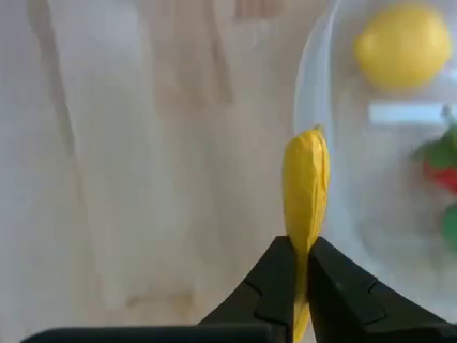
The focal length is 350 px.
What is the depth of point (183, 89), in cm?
19.0
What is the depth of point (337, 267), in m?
0.08
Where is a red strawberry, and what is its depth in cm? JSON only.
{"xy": [456, 166], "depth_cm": 19.1}
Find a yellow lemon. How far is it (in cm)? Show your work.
Location: (401, 45)
Opposite edges: (357, 64), (447, 30)
Size in the image = sqrt((447 - 357)^2 + (64 - 30)^2) = 96 px
True size ≈ 4.8 cm
Depth = focal length * true size / size in the image = 350 * 4.8 / 96 = 17.5 cm
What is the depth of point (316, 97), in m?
0.20
